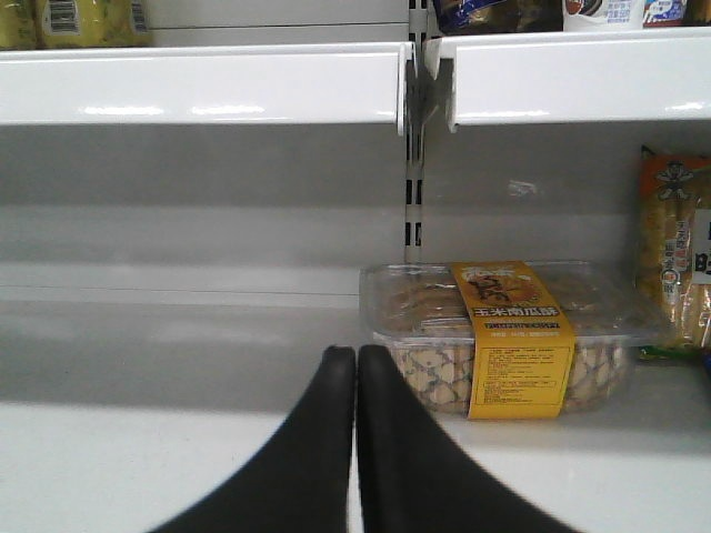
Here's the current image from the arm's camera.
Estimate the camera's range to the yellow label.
About 16.4 inches.
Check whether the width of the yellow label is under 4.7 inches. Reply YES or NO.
YES.
